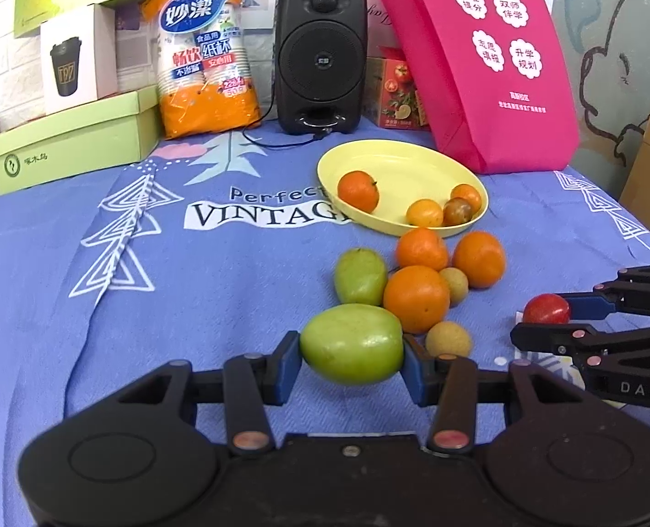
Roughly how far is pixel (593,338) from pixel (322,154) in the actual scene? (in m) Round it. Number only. 0.37
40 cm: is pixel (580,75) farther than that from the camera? yes
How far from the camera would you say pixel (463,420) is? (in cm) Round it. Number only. 6
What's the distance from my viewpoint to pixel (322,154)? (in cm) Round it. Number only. 42
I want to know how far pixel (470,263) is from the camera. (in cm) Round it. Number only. 23
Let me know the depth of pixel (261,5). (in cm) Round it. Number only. 43
